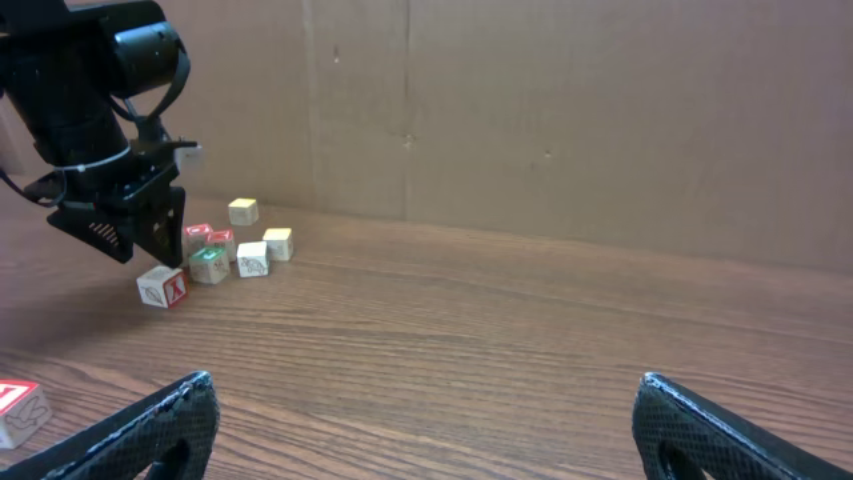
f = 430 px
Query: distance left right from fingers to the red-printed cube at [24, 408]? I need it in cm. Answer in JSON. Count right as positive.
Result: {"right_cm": -26.9}
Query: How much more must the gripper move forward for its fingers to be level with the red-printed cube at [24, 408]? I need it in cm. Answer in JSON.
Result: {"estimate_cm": 14.2}
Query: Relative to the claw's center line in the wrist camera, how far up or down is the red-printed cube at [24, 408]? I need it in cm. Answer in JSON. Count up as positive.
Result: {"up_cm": -15.3}
